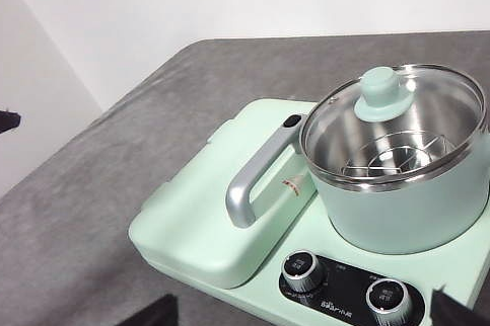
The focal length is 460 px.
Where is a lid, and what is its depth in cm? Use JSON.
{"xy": [400, 124], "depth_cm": 37.8}
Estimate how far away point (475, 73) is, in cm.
64.5
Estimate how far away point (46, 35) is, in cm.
137.3
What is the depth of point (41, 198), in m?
0.78
